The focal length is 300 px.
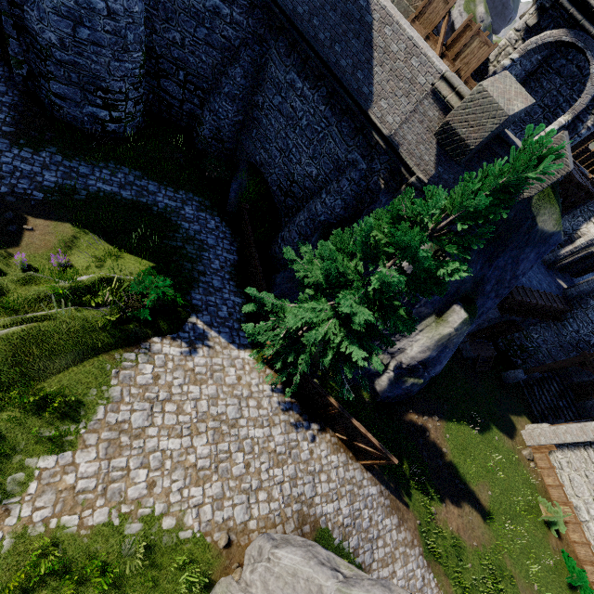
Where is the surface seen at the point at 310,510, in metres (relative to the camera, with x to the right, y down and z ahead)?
(0.46, 7.26, 10.12)

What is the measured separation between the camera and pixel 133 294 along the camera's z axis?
9695mm

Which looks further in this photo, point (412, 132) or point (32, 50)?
point (32, 50)

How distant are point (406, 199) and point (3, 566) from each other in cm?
1181

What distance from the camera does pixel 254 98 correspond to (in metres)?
15.8

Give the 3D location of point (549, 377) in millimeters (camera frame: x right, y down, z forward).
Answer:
(20757, 6589, 24375)

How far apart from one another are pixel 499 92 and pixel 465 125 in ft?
3.63

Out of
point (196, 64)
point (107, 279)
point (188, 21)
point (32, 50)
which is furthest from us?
point (196, 64)

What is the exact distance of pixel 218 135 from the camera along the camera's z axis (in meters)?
16.8

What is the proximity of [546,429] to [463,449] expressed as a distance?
24.0 ft

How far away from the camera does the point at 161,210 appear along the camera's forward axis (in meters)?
14.3

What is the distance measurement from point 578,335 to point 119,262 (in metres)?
29.1

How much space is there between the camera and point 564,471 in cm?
1923

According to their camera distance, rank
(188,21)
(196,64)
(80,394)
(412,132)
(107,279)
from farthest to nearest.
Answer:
1. (196,64)
2. (188,21)
3. (412,132)
4. (107,279)
5. (80,394)

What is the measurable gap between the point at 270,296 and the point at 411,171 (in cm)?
734

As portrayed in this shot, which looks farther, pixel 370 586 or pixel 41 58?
pixel 41 58

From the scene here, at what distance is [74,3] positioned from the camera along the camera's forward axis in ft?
35.9

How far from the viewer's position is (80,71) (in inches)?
497

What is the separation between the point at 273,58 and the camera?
14.2 metres

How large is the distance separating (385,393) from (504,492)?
9998mm

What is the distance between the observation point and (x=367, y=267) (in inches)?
548

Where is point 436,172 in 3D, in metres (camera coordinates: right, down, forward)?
(5.16, -4.61, 10.96)

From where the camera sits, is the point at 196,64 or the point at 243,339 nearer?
the point at 243,339
